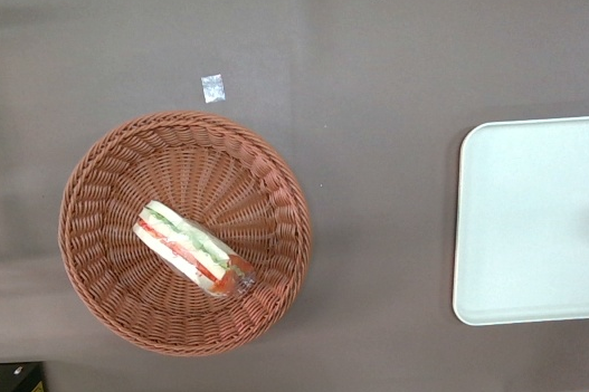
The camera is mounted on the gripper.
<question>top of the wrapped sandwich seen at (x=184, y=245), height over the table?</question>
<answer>The top of the wrapped sandwich seen at (x=184, y=245) is 0.122 m above the table.</answer>
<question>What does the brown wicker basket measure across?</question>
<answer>Width-wise, the brown wicker basket comes in at 0.292 m.</answer>
